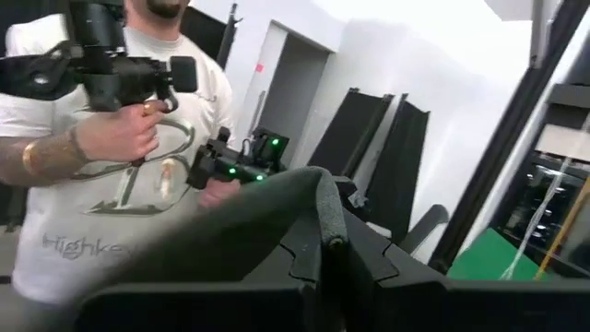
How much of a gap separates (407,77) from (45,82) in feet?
9.358

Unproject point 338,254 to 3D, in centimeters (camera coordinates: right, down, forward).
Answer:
(1.1, 2.4, 8.3)

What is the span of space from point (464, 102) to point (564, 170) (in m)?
1.312

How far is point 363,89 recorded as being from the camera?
2.979m

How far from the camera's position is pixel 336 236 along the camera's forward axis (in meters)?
0.083

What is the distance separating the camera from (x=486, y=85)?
2.582 meters

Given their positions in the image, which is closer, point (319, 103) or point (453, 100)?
point (453, 100)

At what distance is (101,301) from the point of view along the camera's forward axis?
0.035 meters

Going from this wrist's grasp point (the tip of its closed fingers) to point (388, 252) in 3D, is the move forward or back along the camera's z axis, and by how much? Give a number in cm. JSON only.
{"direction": "back", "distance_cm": 4.0}

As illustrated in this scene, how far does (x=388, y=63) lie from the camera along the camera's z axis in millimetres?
2834

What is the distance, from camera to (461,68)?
2.629 m

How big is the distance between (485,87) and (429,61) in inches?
20.86

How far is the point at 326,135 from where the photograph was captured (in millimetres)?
2911

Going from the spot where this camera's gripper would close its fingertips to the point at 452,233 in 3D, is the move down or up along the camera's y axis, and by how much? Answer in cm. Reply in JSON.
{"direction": "down", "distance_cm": 12.3}

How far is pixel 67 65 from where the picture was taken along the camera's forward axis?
38.2 cm

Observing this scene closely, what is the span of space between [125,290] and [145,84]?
47.1 cm

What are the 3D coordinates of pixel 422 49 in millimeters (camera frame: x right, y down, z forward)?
(1111, -1072, 2711)

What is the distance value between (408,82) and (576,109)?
66.54 inches

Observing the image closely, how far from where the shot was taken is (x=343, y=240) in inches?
3.17

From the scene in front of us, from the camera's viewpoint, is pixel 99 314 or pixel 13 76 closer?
pixel 99 314

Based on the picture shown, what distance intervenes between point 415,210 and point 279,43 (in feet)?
6.848

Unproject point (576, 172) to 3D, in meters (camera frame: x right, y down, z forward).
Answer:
(2.666, 0.058, 2.859)

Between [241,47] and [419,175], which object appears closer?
[241,47]

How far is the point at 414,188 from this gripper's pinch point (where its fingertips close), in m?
3.018

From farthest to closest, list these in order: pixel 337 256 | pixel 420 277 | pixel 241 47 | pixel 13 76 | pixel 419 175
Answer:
pixel 419 175 > pixel 241 47 > pixel 13 76 > pixel 337 256 > pixel 420 277

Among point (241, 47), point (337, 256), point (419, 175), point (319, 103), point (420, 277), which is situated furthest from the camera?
point (319, 103)

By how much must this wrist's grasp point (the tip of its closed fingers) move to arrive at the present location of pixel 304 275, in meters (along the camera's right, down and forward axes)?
(-0.010, 0.003, -0.049)
